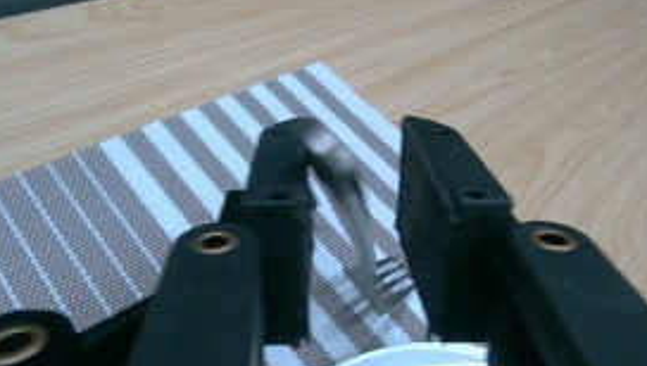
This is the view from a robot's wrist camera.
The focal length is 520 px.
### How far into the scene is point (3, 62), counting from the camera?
It's roughly 273 millimetres from the lens.

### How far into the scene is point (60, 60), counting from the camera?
It's roughly 285 millimetres from the lens.

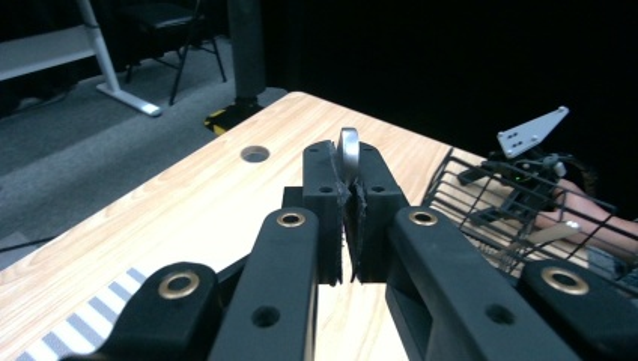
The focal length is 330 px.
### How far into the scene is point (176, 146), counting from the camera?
It's roughly 1628 millimetres from the lens.

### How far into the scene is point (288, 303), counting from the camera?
It's roughly 53 millimetres from the lens.

